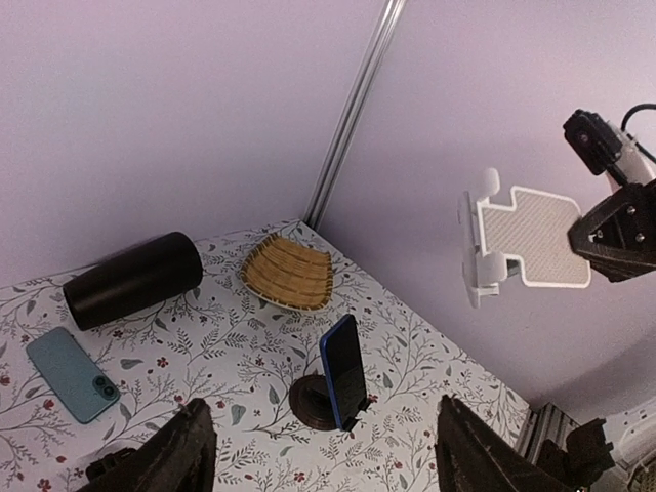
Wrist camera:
Query: Scanning the image left to right, which of the blue-edged phone near (340, 343) or the teal phone near (76, 379) would the arm reach last?
Result: the blue-edged phone
Query: To line the blue-edged phone near (340, 343) up horizontally with the teal phone near (76, 379) in the image, which way should it not slide, left or right?
Result: right
